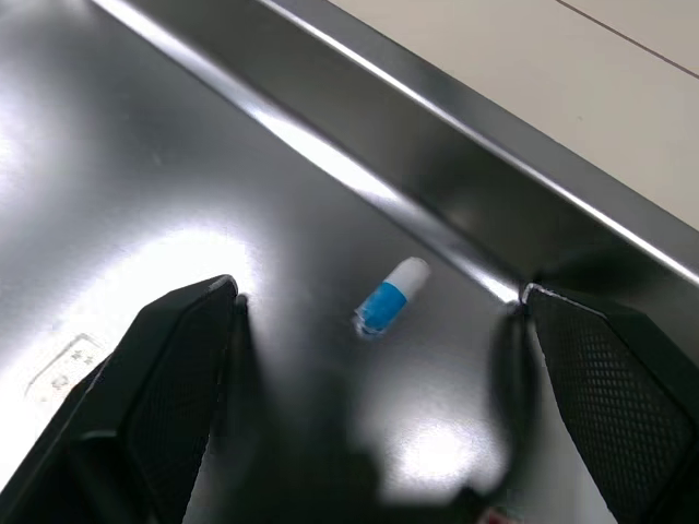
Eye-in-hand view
- Report the depth value at the point at (380, 219).
- About 11.9 cm
- From the camera's point of view, how much farther is the blue-white capsule seen at (390, 295) than the point at (641, 485)?
- About 4.5 cm
- The point at (66, 228) is how far from the point at (49, 127)?
- About 3.6 cm
- What is the distance between the blue-white capsule seen at (390, 295) and the point at (380, 219), measured point to point?
- About 2.4 cm
- Estimate the real-world distance between the point at (386, 288) and the point at (379, 146).
- About 3.8 cm
